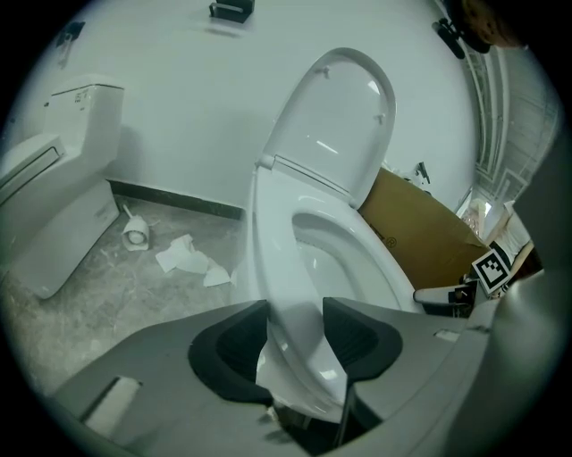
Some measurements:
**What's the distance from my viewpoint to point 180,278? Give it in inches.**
The depth is 16.3 in.

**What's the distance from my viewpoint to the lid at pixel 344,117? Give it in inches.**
The depth is 13.5 in.

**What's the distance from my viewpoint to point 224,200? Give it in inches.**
The depth is 28.9 in.

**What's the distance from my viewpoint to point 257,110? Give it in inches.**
The depth is 19.2 in.

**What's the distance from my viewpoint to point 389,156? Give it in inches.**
The depth is 30.4 in.

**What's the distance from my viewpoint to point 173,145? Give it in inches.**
The depth is 18.5 in.

